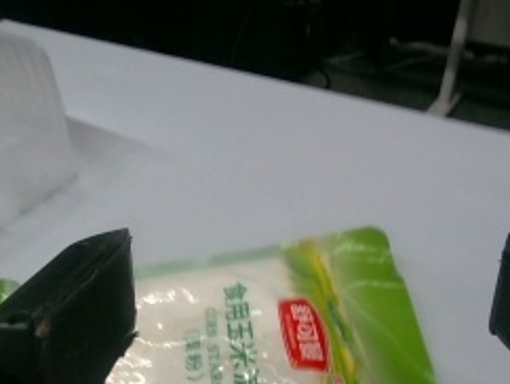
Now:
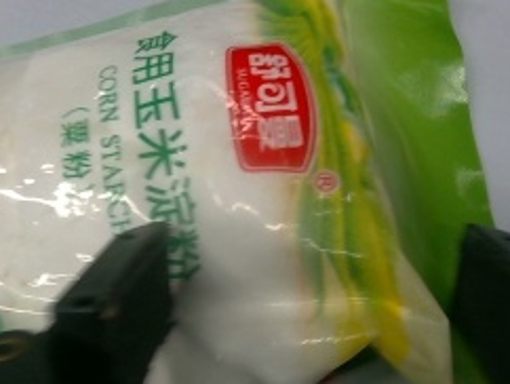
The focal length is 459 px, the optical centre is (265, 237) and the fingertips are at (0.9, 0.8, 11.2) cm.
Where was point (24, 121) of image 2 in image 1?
[157, 334]
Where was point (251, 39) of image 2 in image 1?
[288, 293]
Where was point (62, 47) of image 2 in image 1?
[171, 284]
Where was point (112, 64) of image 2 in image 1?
[212, 306]
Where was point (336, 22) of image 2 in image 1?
[331, 279]
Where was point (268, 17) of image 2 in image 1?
[295, 278]
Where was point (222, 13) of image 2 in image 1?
[269, 273]
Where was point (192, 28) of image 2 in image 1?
[254, 282]
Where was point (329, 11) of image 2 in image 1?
[328, 273]
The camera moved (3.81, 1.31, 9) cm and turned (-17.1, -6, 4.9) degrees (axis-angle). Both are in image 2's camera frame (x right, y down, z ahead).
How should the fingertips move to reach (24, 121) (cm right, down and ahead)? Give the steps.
Same point in image 1: (157, 334)
Lens distortion: small
Corrected for the turn = (157, 334) rotated by (17.1, 6, -4.9) degrees = (211, 202)
Parallax in x = 211 - 24 = 187 px
Pixels from centre = 211 - 265 = -54 px
Depth = (focal length × move right - pixels from centre × move ahead) / parallax = (459 × 3.81 - (-54) × 9) / 187 = (1748.79 - (-486)) / 187 = 2234.79 / 187 = 12.0 cm
Right of the camera = (x - centre x) × depth / focal length = (24 - 265) × 12.0 / 459 = -6.3 cm
Down from the camera = (y - centre y) × depth / focal length = (121 - 237) × 12.0 / 459 = -3.0 cm
Offset = (right, down, depth) - fingertips = (-6.3, -3.0, 12.0) - (0.9, 0.8, 11.2) = (-7.2, -3.8, 0.8) cm
Between the fingers? no
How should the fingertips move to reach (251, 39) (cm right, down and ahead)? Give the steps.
Same point in image 1: (288, 293)
Lens distortion: small
Corrected for the turn = (288, 293) rotated by (17.1, 6, -4.9) degrees = (336, 150)
Parallax in y = 150 - 39 = 111 px
Pixels from centre = 150 - 237 = -87 px
Depth = (focal length × move down - pixels from centre × move ahead) / parallax = (459 × 1.31 - (-87) × 9) / 111 = (601.29 - (-783)) / 111 = 1384.29 / 111 = 12.5 cm
Right of the camera = (x - centre x) × depth / focal length = (251 - 265) × 12.5 / 459 = -0.4 cm
Down from the camera = (y - centre y) × depth / focal length = (39 - 237) × 12.5 / 459 = -5.4 cm
Offset = (right, down, depth) - fingertips = (-0.4, -5.4, 12.5) - (0.9, 0.8, 11.2) = (-1.3, -6.2, 1.3) cm
Between the fingers? no
